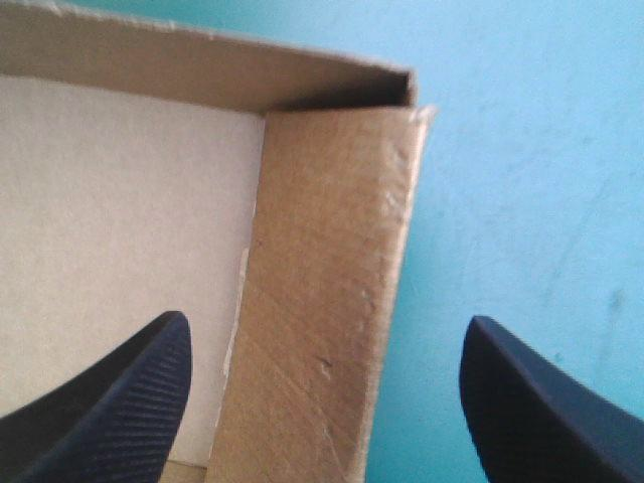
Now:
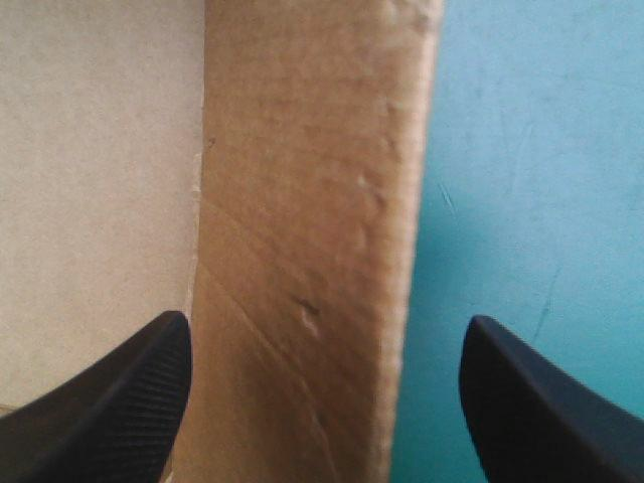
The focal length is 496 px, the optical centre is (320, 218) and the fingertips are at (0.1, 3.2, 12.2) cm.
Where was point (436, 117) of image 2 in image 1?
[410, 230]
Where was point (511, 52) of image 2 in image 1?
[465, 187]
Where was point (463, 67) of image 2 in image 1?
[431, 196]
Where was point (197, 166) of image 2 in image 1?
[244, 257]
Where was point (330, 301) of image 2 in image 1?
[340, 359]
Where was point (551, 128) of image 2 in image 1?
[491, 243]
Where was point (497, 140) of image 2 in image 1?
[452, 249]
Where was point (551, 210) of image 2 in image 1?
[488, 303]
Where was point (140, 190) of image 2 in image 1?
[189, 269]
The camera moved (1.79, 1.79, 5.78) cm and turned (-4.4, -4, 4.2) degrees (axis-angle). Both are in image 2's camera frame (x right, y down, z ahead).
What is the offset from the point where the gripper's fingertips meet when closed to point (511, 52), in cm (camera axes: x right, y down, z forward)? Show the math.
Match in image 1: (465, 187)
Lens distortion: small
With the camera's turn undone = (465, 187) rotated by (4.4, 4, -4.2) degrees = (501, 135)
Shift in y = 135 - 52 = 83 px
Pixels from centre = 135 - 218 = -83 px
Depth = (focal length · move down - pixels from centre · move ahead) / shift = (496 · 1.79 - (-83) · 5.78) / 83 = (887.84 - (-479.74)) / 83 = 1367.58 / 83 = 16.5 cm
Right of the camera = (x - centre x) · depth / focal length = (511 - 320) · 16.5 / 496 = 6.4 cm
Down from the camera = (y - centre y) · depth / focal length = (52 - 218) · 16.5 / 496 = -5.5 cm
From the fingertips = (right, down, depth) - fingertips = (6.4, -5.5, 16.5) - (0.1, 3.2, 12.2) = (6.3, -8.7, 4.3) cm
Would closing now pinch that exact spot? no
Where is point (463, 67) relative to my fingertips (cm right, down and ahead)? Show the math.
Match in image 1: (431, 196)
Lens distortion: small
With the camera's turn undone = (431, 196) rotated by (4.4, 4, -4.2) degrees = (466, 147)
Shift in y = 147 - 67 = 80 px
Pixels from centre = 147 - 218 = -71 px
Depth = (focal length · move down - pixels from centre · move ahead) / shift = (496 · 1.79 - (-71) · 5.78) / 80 = (887.84 - (-410.38)) / 80 = 1298.22 / 80 = 16.2 cm
Right of the camera = (x - centre x) · depth / focal length = (463 - 320) · 16.2 / 496 = 4.7 cm
Down from the camera = (y - centre y) · depth / focal length = (67 - 218) · 16.2 / 496 = -4.9 cm
From the fingertips = (right, down, depth) - fingertips = (4.7, -4.9, 16.2) - (0.1, 3.2, 12.2) = (4.6, -8.1, 4.0) cm
Would closing now pinch that exact spot? no
